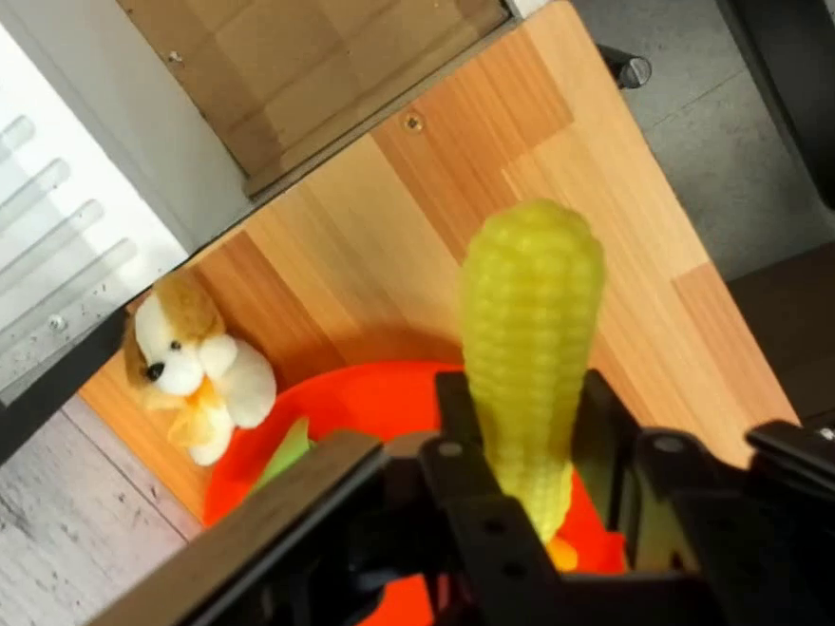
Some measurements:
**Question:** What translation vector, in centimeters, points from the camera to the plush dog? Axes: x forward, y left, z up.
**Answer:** (25.3, 8.2, -0.9)

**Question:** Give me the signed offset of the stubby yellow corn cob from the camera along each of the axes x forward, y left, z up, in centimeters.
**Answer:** (13.9, -2.5, 0.8)

